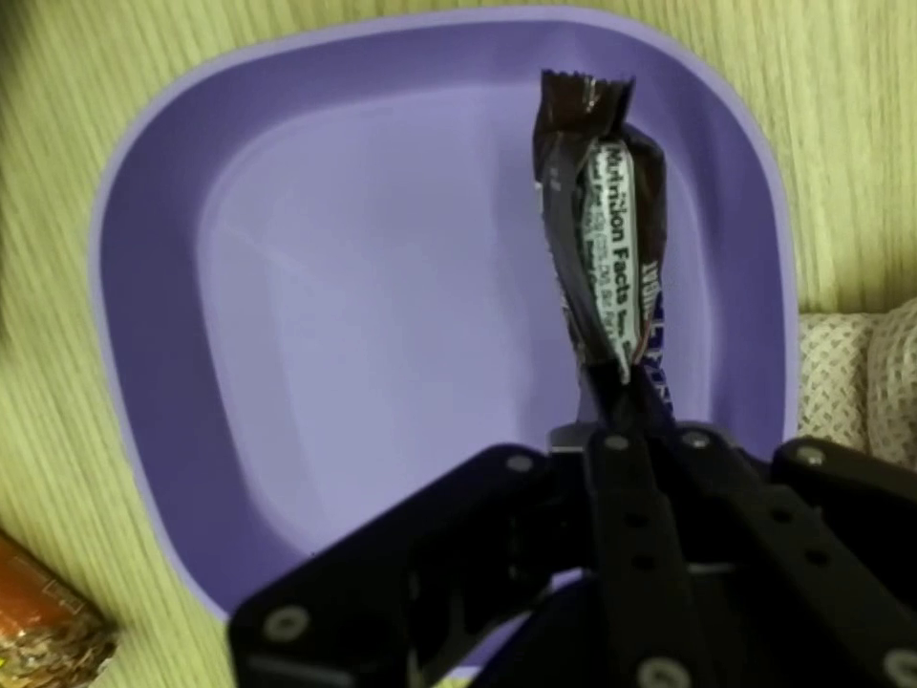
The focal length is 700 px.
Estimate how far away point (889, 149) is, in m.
0.194
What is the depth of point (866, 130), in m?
0.193
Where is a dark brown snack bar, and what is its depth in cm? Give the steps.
Pixel: (600, 163)
Edges: (597, 78), (603, 361)
Apparent size = sqrt((603 - 597)^2 + (361 - 78)^2) = 283 px
Real size ≈ 6.2 cm
Depth = focal length * real size / apparent size = 700 * 6.2 / 283 = 15.3 cm
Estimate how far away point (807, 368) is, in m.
0.195
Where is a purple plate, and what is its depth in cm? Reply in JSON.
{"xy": [336, 350], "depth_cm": 21.7}
